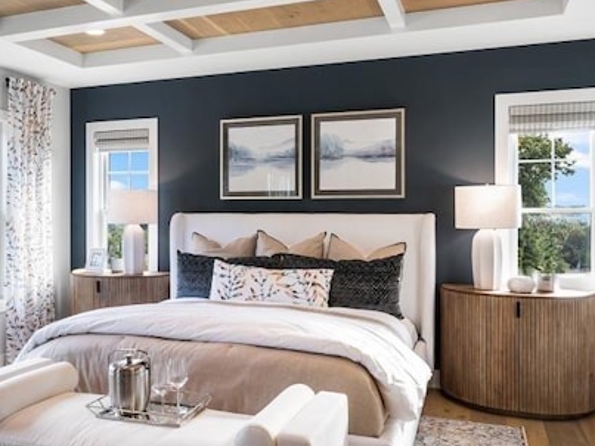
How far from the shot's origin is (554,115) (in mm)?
4357

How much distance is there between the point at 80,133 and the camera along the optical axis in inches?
217

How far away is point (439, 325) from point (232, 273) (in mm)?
1590

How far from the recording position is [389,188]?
4687 millimetres

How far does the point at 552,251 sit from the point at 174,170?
305 cm

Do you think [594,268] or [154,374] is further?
[594,268]

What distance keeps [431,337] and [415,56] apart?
6.79 ft

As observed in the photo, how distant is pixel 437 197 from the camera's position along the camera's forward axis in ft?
15.0

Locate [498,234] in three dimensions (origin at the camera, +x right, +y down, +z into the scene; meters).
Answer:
(1.37, 0.08, 4.29)

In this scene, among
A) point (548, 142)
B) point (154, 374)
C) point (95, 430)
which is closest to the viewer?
point (95, 430)

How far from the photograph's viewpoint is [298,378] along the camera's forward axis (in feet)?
8.45

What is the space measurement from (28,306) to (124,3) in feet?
8.77

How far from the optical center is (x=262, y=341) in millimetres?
2748

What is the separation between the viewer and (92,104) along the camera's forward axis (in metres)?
5.49

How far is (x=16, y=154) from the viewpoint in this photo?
477 centimetres

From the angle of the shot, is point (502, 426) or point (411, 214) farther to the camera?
point (411, 214)

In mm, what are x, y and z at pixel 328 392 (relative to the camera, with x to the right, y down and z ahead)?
(124, 687, 2442)

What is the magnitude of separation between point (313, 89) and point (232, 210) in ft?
3.89

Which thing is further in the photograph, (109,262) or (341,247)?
(109,262)

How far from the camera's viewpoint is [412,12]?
13.3 feet

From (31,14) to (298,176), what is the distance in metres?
2.26

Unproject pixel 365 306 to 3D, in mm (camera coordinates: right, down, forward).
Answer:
(428, 535, 3886)

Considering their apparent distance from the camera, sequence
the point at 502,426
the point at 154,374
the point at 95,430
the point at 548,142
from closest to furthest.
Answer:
the point at 95,430
the point at 154,374
the point at 502,426
the point at 548,142
